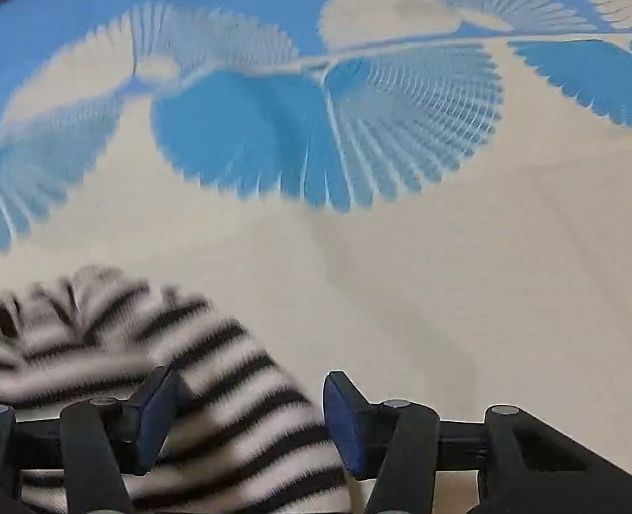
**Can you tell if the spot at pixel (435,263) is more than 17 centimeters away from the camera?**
yes

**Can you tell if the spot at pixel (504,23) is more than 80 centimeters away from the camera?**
no

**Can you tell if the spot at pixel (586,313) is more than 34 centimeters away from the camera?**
no

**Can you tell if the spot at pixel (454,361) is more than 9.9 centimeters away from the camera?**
yes

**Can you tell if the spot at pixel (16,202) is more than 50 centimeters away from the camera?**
no

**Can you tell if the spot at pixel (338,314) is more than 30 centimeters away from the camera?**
no

